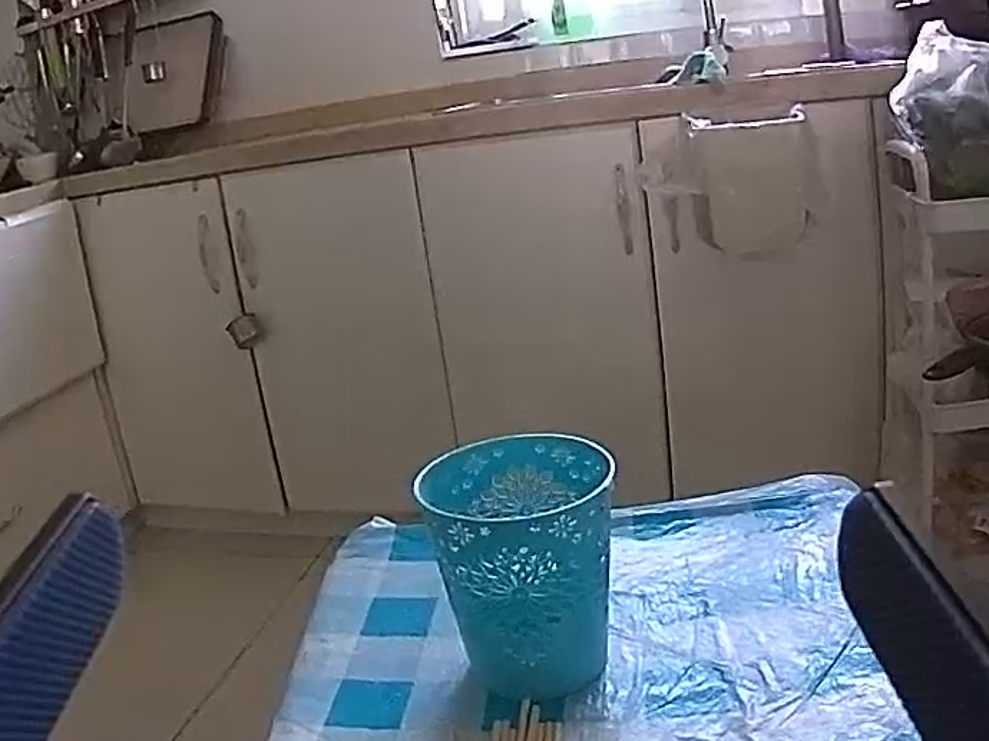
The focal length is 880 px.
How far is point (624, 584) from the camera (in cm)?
69.2
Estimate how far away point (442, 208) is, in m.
1.458
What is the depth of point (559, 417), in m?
1.492
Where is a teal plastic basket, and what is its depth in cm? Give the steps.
Location: (509, 612)
Endpoints: (440, 566), (607, 566)
Size in the image = 607 − 440 = 167 px
Real size ≈ 10.9 cm
Depth = focal length × real size / size in the image = 880 × 10.9 / 167 = 57.4 cm
